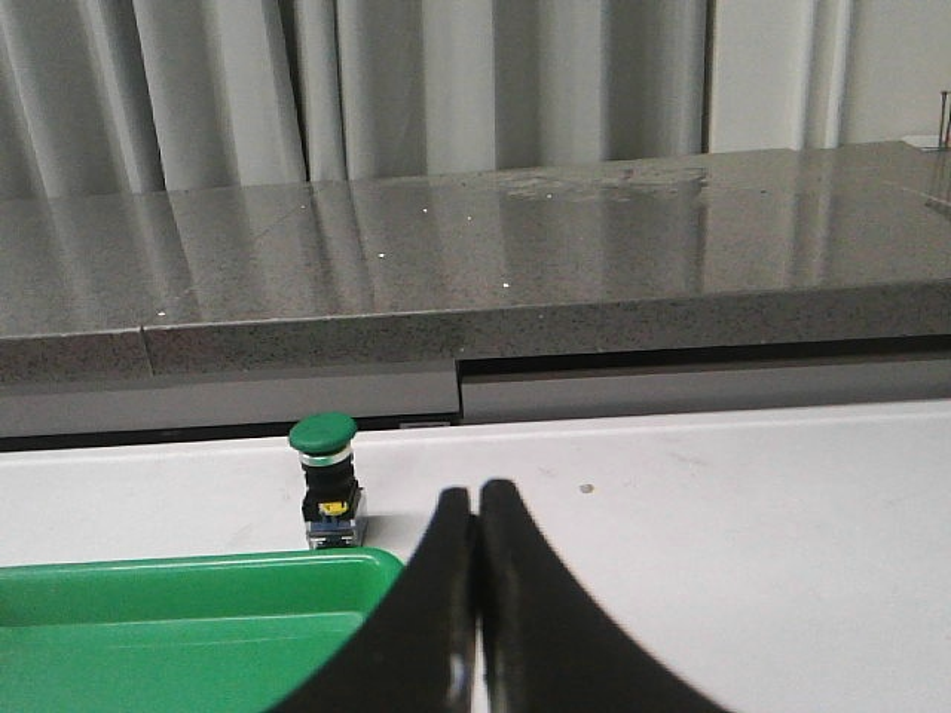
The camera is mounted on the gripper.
For alignment with the green button at (x=321, y=434), what lateral step should the arm take?
a) 0.089 m to the left
b) 0.089 m to the right
a
Question for the scene: gripper goes 0.4 m ahead in its facing direction — is the green button at (x=321, y=434) still beyond it?
a) No
b) Yes
a
